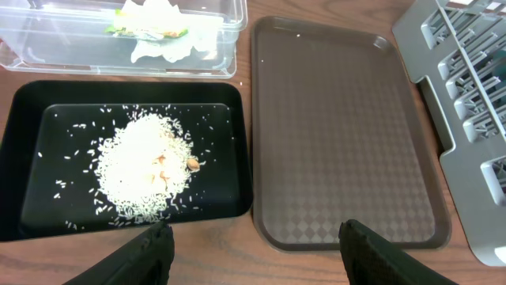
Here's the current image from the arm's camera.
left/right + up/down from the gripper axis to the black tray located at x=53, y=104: 27 cm left; 3 cm down
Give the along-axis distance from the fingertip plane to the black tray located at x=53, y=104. 26 cm
